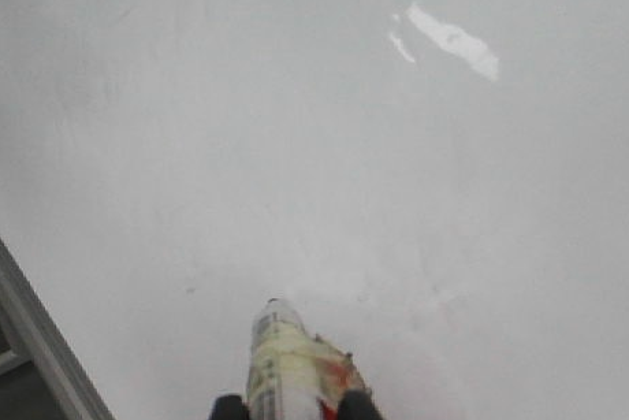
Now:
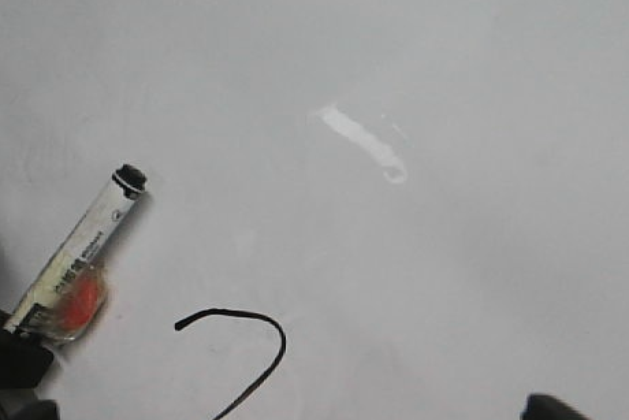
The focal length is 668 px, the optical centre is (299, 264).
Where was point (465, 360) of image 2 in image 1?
out of view
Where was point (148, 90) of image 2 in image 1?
out of view
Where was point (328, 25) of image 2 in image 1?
out of view
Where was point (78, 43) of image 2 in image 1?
out of view
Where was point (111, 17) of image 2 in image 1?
out of view
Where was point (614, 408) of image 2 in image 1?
out of view
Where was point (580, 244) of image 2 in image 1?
out of view
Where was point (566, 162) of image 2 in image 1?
out of view
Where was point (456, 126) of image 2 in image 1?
out of view
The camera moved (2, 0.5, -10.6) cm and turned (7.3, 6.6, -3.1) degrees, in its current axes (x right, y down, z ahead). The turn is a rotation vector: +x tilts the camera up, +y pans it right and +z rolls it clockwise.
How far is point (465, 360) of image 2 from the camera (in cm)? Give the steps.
Same point in image 1: out of view, so can't triangulate
Estimated depth ≈ 24.6 cm
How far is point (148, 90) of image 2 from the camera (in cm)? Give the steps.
Same point in image 1: out of view, so can't triangulate
Estimated depth ≈ 34.7 cm
